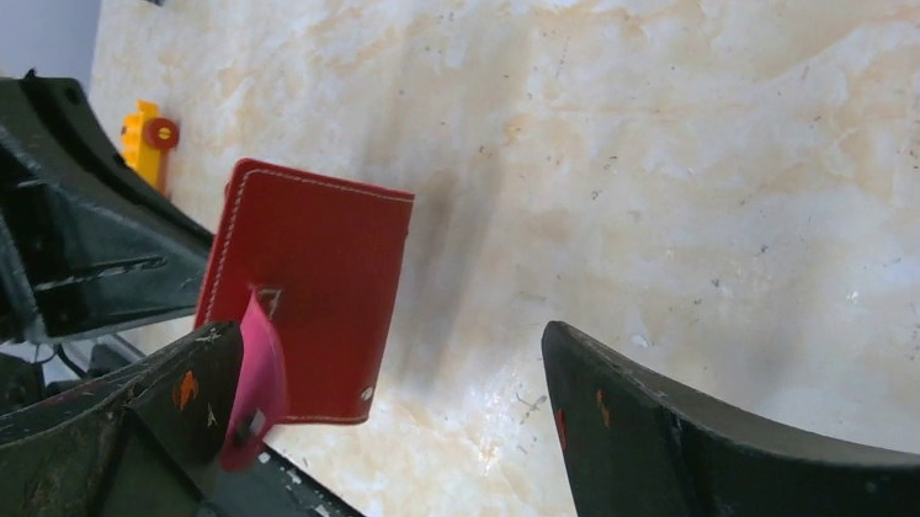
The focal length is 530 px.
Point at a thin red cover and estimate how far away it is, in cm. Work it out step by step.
Location: (312, 233)
Edges: (205, 277), (391, 317)
Span in pixels = √((391 − 205)² + (317 − 277)²) = 190 px
Real span ≈ 7.1 cm
Depth = focal length × real span ÷ span in pixels = 530 × 7.1 ÷ 190 = 19.8 cm
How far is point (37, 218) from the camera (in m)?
0.199
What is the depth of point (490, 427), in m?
0.237
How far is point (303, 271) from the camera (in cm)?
18.6
